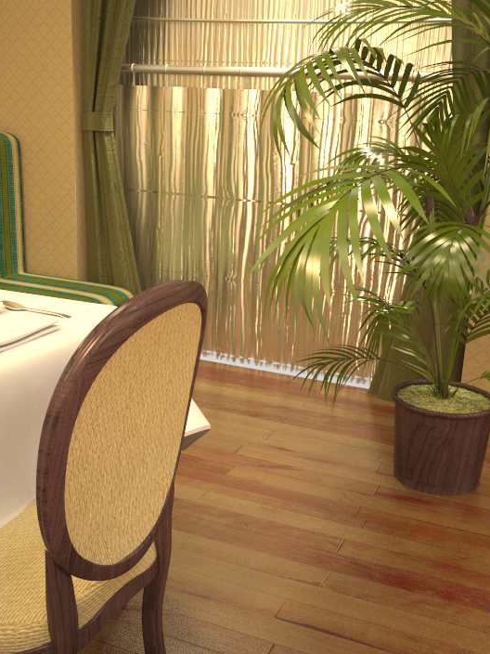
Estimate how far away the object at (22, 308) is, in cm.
177.1
